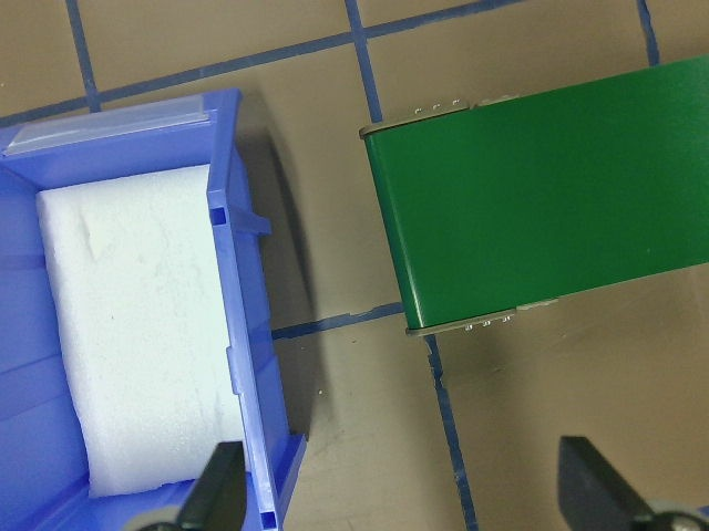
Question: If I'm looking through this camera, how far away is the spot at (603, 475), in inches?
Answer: 4.8

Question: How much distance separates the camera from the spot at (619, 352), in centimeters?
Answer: 44.5

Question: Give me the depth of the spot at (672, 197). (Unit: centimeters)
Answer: 37.3

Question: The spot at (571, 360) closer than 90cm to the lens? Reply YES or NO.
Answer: YES

